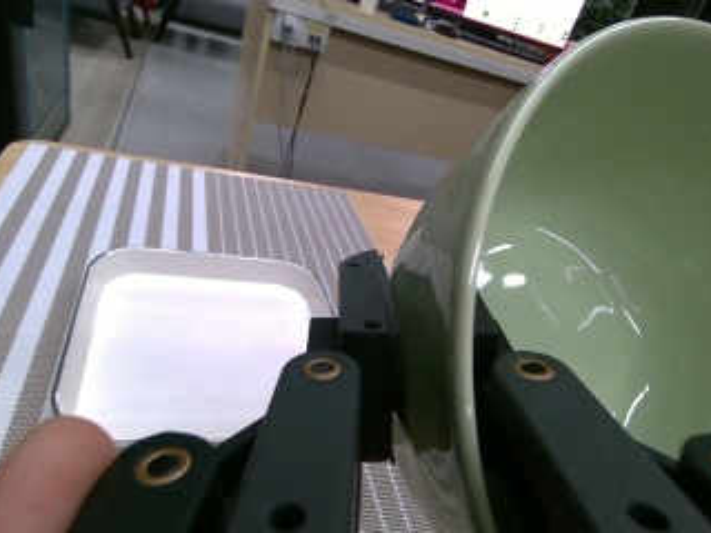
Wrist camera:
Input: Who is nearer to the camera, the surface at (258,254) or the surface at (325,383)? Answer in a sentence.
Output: Out of the surface at (258,254) and the surface at (325,383), closest to the camera is the surface at (325,383).
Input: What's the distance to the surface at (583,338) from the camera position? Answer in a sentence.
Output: The z-distance from the camera to the surface at (583,338) is 14.4 centimetres.
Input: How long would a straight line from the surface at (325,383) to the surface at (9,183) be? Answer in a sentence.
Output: As the crow flies, the surface at (325,383) to the surface at (9,183) is 40.0 centimetres.
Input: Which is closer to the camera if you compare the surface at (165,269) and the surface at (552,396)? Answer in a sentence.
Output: Between the surface at (165,269) and the surface at (552,396), the one that comes first in depth is the surface at (552,396).
